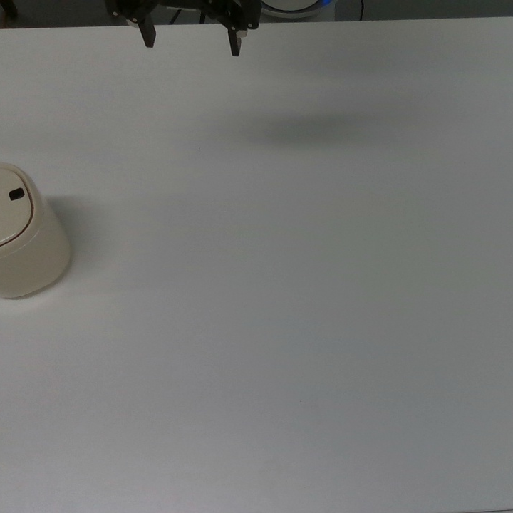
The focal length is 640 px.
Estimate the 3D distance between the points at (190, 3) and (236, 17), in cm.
5.0
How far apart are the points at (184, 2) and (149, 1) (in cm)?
3.3
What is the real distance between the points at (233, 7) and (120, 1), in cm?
11.2
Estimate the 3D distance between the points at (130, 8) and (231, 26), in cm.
10.3
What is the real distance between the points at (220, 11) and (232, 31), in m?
0.030
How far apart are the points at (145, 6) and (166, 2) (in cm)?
2.0
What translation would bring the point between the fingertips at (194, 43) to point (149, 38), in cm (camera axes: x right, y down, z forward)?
-4.4, -0.2, -1.3
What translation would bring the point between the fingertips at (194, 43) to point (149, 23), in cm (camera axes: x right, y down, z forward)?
-4.2, -1.6, -1.8
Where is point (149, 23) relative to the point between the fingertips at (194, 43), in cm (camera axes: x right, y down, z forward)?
-4.3, -1.6, -1.8
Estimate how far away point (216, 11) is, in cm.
61.7
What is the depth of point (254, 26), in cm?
63.6
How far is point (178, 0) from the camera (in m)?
0.615
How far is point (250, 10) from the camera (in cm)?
61.7
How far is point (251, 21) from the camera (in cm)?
62.9
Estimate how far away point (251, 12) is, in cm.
61.9
